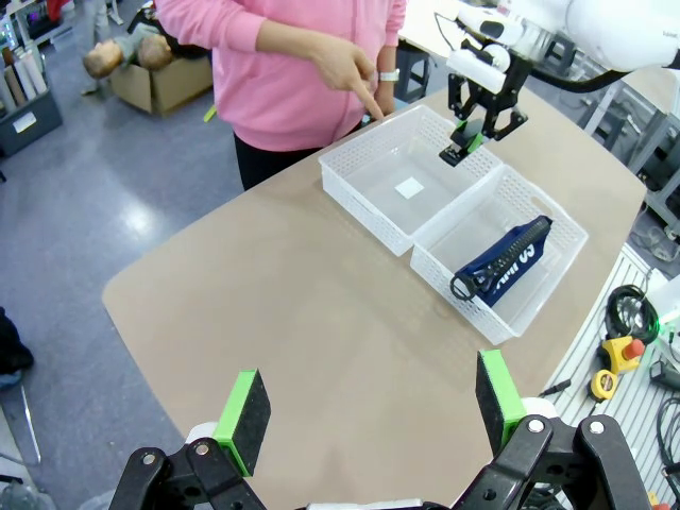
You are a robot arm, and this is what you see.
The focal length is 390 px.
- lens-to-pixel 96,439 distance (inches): 46
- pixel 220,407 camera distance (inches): 19
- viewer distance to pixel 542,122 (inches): 36
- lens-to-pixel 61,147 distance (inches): 77
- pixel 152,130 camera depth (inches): 80
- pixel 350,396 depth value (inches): 20
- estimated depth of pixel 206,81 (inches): 84
